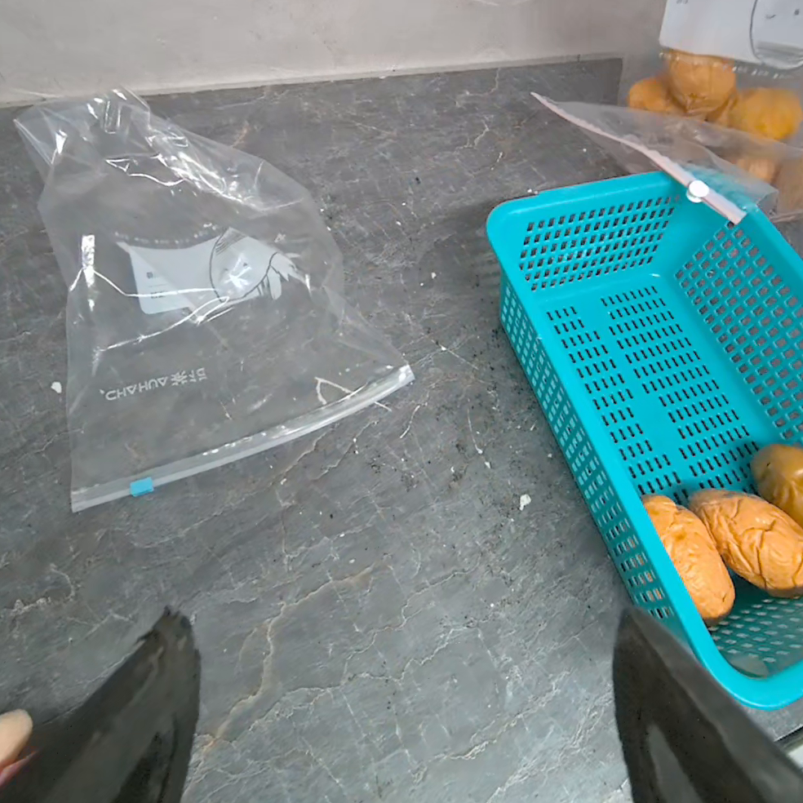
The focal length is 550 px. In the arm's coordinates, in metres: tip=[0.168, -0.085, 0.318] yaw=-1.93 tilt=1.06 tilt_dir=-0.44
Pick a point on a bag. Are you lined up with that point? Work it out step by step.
Bag: at (220, 348)
Where the gripper would land, going straight down: (339, 706)
Error right in the picture ≈ -0.116 m
Error up in the picture ≈ 0.238 m
Picture right, in the arm's axes = (cos(yaw), sin(yaw)) = (cos(-1.93), sin(-1.93)) = (-0.352, -0.936)
Picture up, in the arm's axes = (-sin(yaw), cos(yaw)) = (0.936, -0.352)
Move = error right × picture right + error up × picture up = -0.116 × (-0.352, -0.936) + 0.238 × (0.936, -0.352) = (0.264, 0.025) m
Target = tip + move = (0.168, -0.085) + (0.264, 0.025) = (0.432, -0.060) m
Length of the move = √(0.264² + 0.025²) = 0.265 m
Lined up (within 0.02 m)? 0.265 ≥ 0.02, so no
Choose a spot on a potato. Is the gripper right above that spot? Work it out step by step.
Potato: at (796, 474)
Where the gripper would land, going straight down: (339, 706)
Error right in the picture ≈ 0.339 m
Error up in the picture ≈ 0.140 m
Picture right, in the arm's axes = (cos(yaw), sin(yaw)) = (cos(-1.93), sin(-1.93)) = (-0.352, -0.936)
Picture up, in the arm's axes = (-sin(yaw), cos(yaw)) = (0.936, -0.352)
Move = error right × picture right + error up × picture up = 0.339 × (-0.352, -0.936) + 0.140 × (0.936, -0.352) = (0.012, -0.367) m
Target = tip + move = (0.168, -0.085) + (0.012, -0.367) = (0.180, -0.452) m
Length of the move = √(0.012² + (-0.367)²) = 0.367 m
Lined up (within 0.02 m)? 0.367 ≥ 0.02, so no
